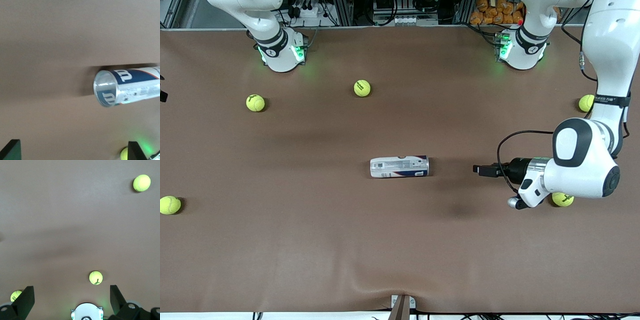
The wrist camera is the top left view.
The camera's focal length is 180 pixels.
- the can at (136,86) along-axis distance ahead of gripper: 207 mm.
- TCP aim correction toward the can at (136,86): Right: 112 mm and up: 36 mm.
